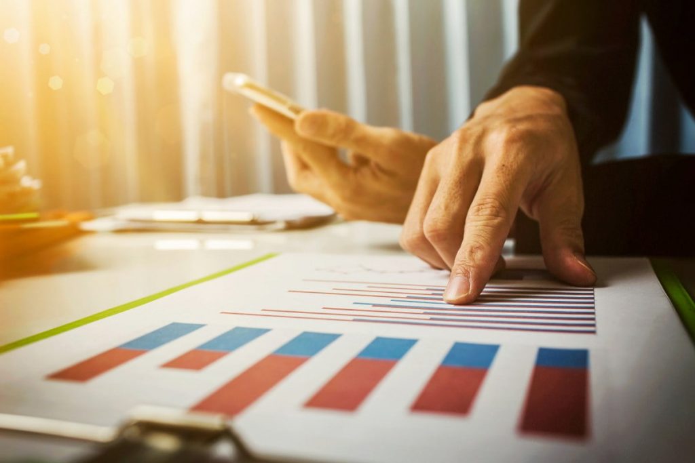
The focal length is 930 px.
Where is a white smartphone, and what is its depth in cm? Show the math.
Position in the image: (260, 94)
Endpoints: (222, 77), (299, 112)
Span in the image = sqrt((299 - 222)^2 + (112 - 77)^2) = 85 px
Actual span ≈ 8.5 cm
Distance = focal length * actual span / span in the image = 930 * 8.5 / 85 = 93.0 cm
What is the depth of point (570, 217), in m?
0.684
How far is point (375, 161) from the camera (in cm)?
92.1
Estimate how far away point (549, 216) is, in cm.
68.9
